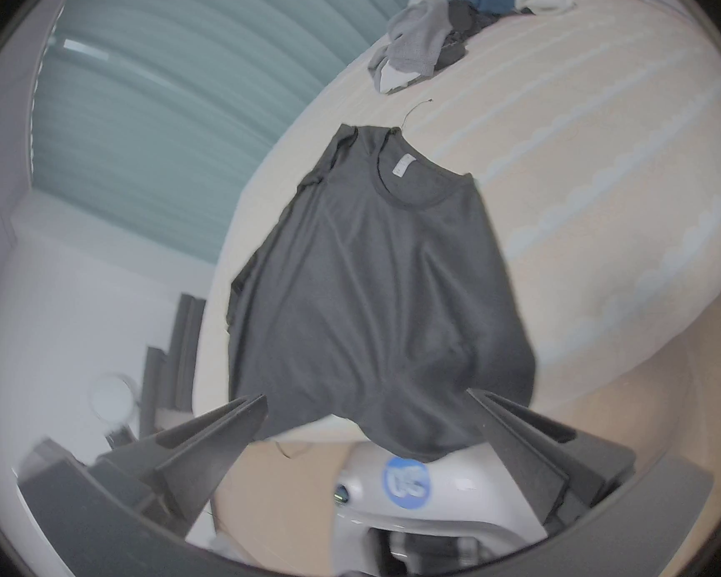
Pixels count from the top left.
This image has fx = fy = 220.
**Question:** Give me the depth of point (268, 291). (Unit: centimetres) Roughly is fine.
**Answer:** 39

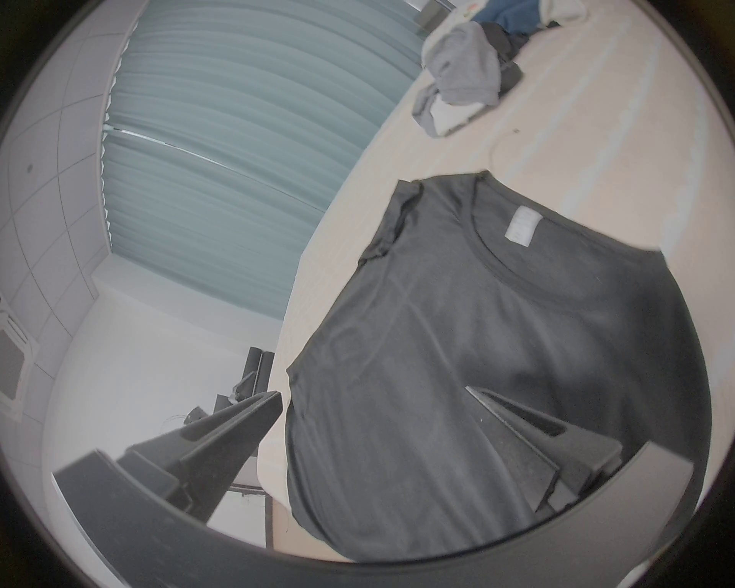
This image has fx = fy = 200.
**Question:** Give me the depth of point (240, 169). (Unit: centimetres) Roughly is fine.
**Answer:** 121

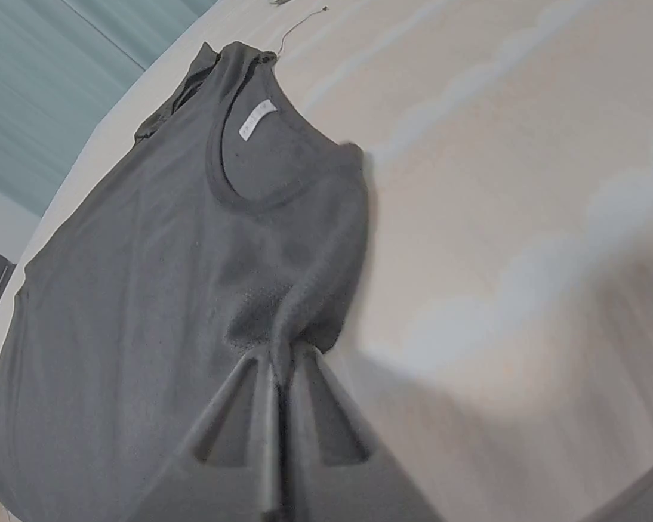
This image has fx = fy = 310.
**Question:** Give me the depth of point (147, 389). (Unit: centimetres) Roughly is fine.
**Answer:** 13

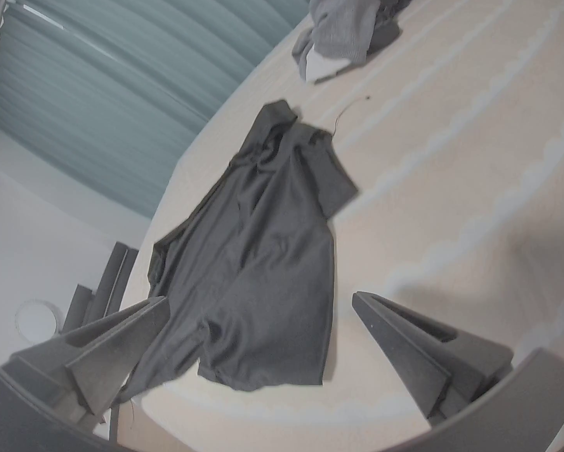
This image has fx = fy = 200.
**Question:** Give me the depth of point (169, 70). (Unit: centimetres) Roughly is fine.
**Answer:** 106

